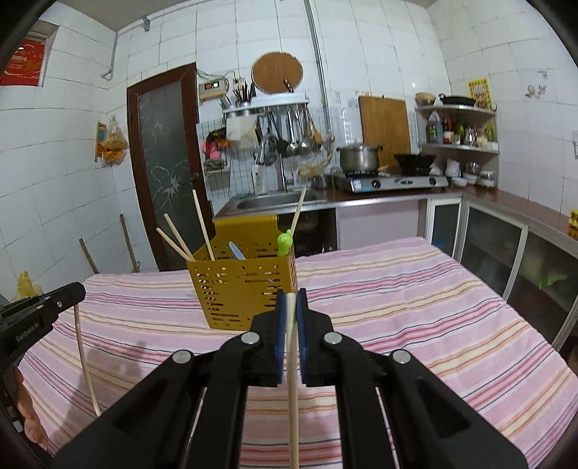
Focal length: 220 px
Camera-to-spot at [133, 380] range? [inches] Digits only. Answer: 8.5
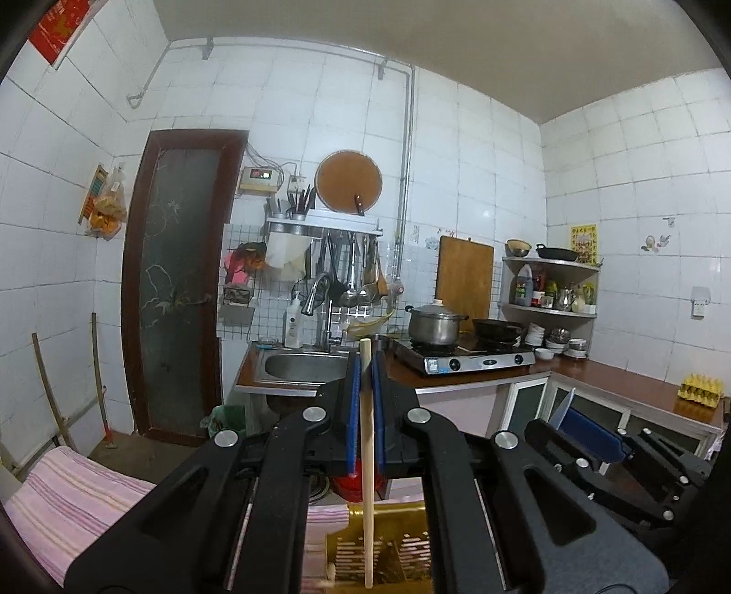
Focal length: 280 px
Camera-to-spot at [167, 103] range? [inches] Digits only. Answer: 43.6
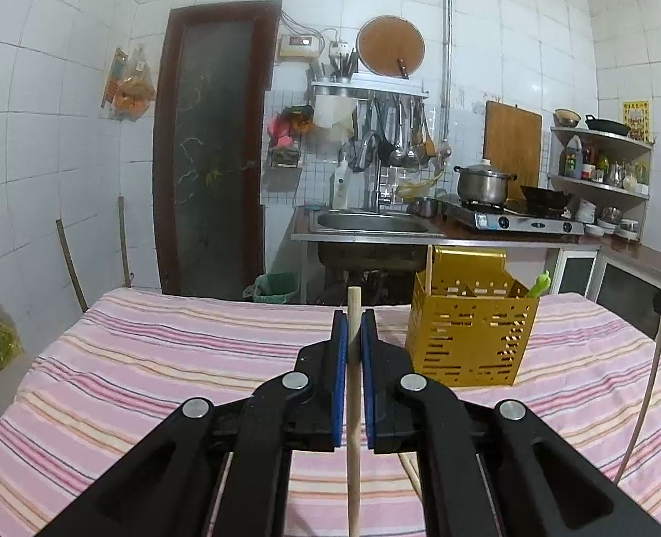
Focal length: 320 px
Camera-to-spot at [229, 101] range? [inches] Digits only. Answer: 56.4
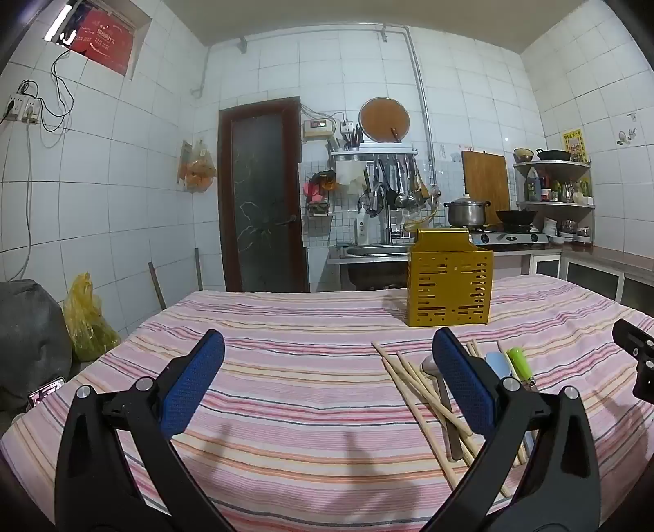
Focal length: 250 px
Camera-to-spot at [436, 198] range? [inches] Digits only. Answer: 62.9
